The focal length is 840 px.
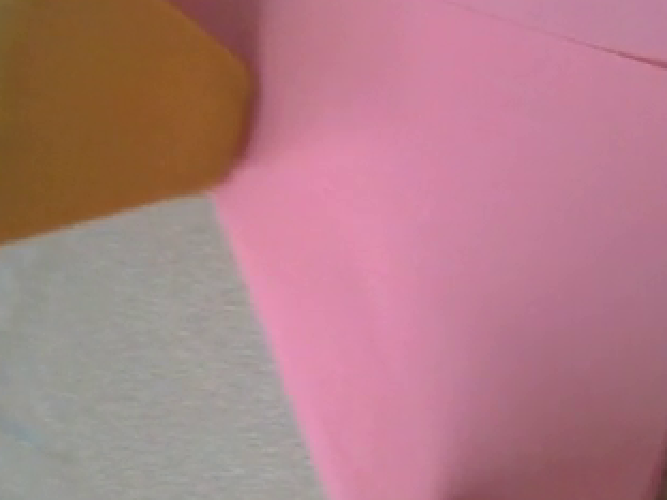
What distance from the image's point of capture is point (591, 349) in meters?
0.08

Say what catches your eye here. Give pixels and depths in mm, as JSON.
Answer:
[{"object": "paper", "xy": [486, 302], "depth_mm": 87}]

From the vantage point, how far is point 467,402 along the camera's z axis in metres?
0.09

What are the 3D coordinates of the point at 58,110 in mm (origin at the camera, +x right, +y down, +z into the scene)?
(-26, -13, 83)

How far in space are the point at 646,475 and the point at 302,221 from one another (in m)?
0.05

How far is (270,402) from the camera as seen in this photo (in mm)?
115

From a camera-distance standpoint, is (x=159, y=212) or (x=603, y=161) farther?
(x=159, y=212)

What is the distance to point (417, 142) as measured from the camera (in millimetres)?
91

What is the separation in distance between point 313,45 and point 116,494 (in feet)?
0.28

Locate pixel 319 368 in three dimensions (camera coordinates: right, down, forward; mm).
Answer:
(-2, 15, 107)

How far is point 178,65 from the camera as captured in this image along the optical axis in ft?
0.31

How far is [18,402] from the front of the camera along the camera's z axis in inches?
6.39

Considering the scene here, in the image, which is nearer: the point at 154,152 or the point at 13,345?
the point at 154,152

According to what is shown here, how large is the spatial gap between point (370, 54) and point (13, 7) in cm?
3.6

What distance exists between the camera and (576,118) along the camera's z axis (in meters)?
0.08

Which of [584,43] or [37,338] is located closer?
[584,43]

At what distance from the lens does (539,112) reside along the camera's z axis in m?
0.08
